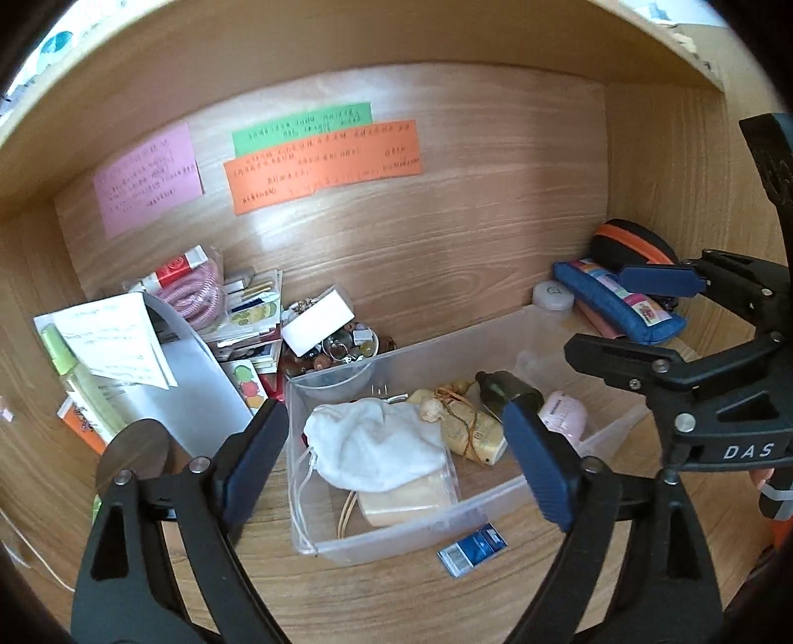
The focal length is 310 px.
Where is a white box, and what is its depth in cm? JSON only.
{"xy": [320, 327], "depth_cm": 29.0}
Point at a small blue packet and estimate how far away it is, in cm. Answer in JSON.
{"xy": [471, 548], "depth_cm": 17.3}
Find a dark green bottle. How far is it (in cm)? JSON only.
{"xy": [506, 392], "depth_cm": 23.8}
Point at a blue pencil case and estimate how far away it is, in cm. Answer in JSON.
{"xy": [620, 307], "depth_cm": 29.8}
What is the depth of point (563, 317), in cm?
39.0
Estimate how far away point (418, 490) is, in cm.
17.3
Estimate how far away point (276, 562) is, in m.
0.178
